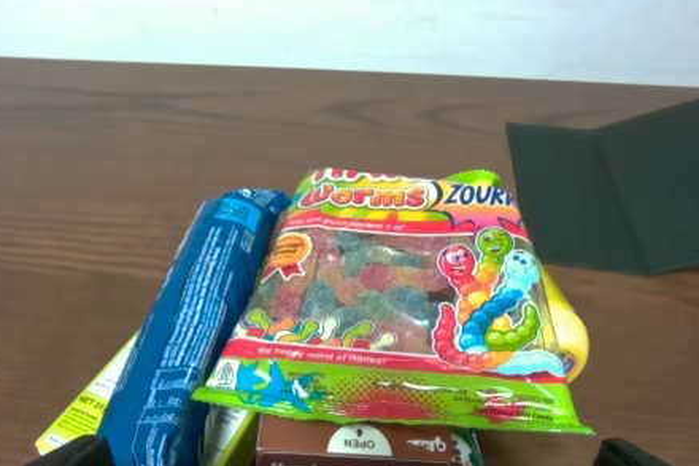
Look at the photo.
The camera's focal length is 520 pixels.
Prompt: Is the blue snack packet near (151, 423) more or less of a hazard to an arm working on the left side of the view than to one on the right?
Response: more

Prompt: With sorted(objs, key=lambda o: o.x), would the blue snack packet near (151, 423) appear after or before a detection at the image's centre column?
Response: before

